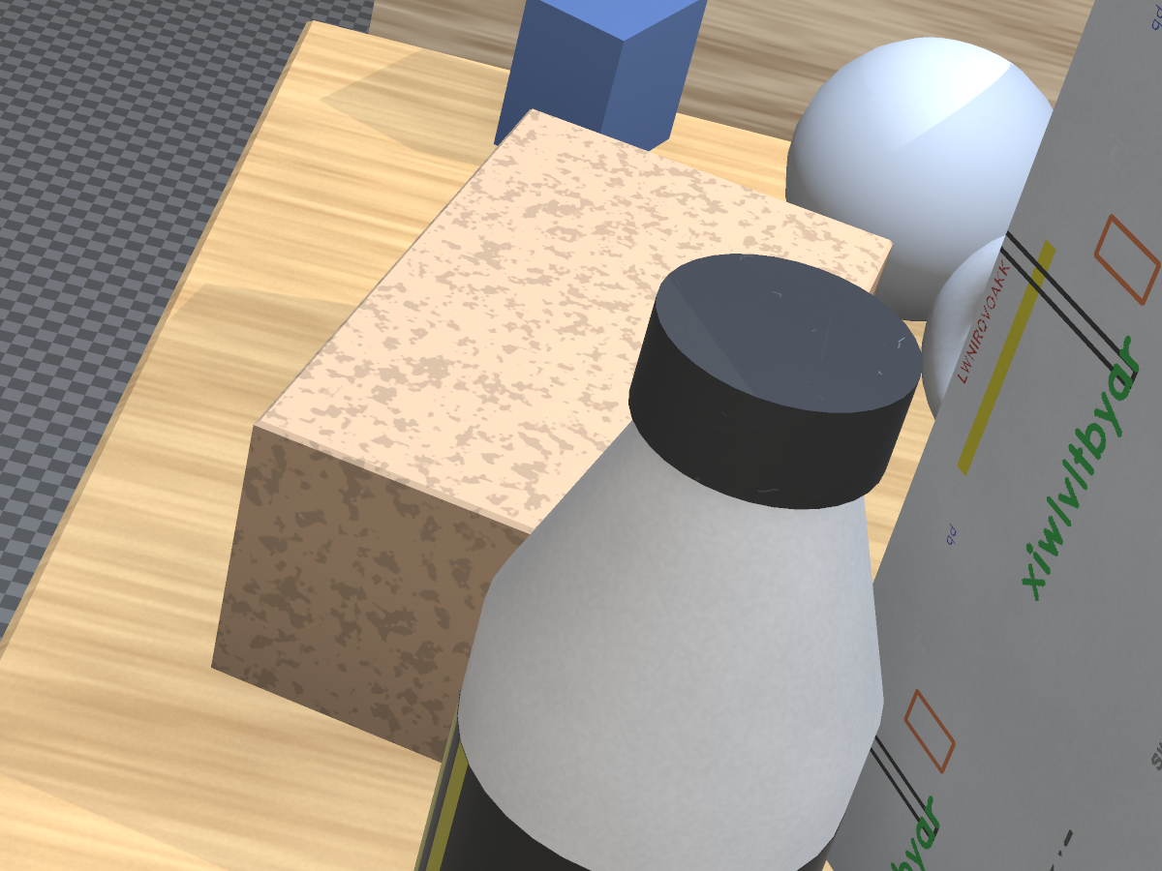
Would you say the bottle near (693, 601) sits under 20 in away from the camera? Return a boolean.
Answer:
true
Can you see whether the ball near (919, 157) or the surface at (254, 494) is farther from the camera?
Answer:
the ball near (919, 157)
Hey, which is nearer the camera, the surface at (378, 446) or the surface at (209, 66)?
Answer:
the surface at (378, 446)
Give me the depth of the surface at (1132, 732). I need it in inches. A rough figure will do.
Answer:
13 in
I'd like to know which is nearer the camera: the surface at (265, 211) or the surface at (1108, 818).
Answer:
the surface at (1108, 818)
